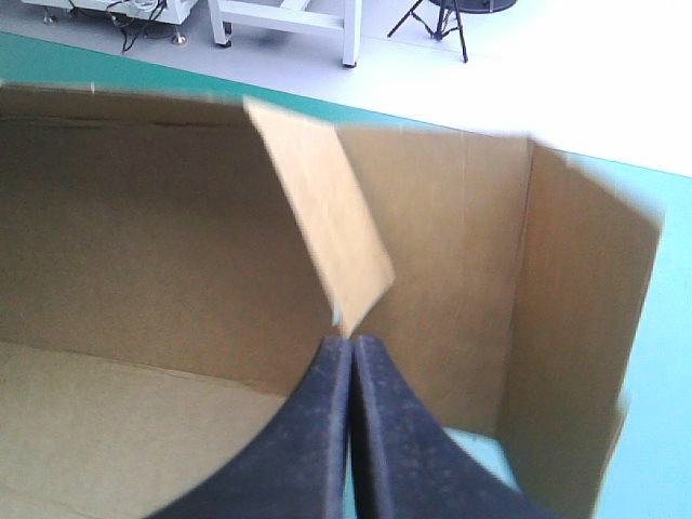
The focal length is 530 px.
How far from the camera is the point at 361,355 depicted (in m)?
0.11

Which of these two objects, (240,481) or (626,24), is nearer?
(240,481)

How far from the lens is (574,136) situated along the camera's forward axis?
63.78 inches

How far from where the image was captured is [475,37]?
1978mm

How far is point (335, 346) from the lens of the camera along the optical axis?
4.37 inches

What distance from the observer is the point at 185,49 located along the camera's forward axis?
1916 millimetres

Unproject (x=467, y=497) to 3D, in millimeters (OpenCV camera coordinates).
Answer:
(14, 31, 64)

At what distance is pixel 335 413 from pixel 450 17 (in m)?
2.13

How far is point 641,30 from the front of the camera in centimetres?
205.6

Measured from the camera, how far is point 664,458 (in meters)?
0.41

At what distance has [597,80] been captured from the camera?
1821mm

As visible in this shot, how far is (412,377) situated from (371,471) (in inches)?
8.73

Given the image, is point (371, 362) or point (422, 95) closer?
point (371, 362)

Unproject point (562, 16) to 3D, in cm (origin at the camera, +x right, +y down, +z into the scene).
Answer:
(85.2, -85.2, 211.0)

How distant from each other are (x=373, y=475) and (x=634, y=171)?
63.6cm

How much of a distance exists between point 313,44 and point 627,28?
47.63 inches

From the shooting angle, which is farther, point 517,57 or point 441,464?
point 517,57

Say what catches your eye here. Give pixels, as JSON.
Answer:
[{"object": "box", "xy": [141, 215]}]
